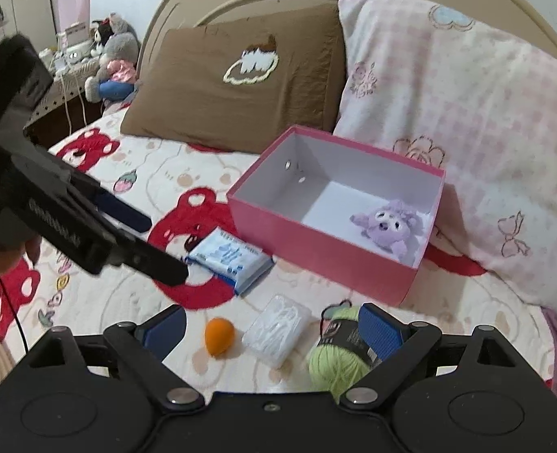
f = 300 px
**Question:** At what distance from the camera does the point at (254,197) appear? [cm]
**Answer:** 51 cm

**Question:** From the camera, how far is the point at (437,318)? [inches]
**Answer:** 15 in

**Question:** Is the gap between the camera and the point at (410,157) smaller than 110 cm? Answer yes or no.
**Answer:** Yes

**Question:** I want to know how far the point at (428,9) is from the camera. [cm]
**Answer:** 35 cm

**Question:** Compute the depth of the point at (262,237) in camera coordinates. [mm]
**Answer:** 463 mm

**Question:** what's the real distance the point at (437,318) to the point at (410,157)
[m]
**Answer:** 0.27 m

